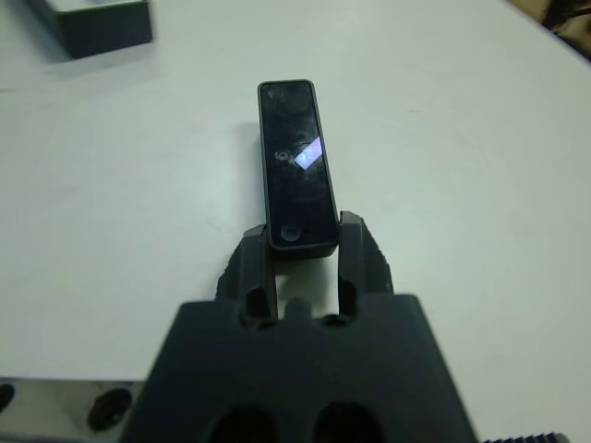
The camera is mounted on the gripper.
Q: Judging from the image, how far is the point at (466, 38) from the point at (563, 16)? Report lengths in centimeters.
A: My estimate is 222.5 cm.
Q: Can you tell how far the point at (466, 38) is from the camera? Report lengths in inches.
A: I'd say 10.1 in.
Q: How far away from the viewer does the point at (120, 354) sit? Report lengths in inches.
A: It's about 4.2 in away.
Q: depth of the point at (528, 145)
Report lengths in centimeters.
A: Close to 20.2 cm.
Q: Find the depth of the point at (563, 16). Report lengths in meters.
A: 1.543 m from the camera.
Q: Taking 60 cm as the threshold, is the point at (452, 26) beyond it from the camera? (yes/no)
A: no
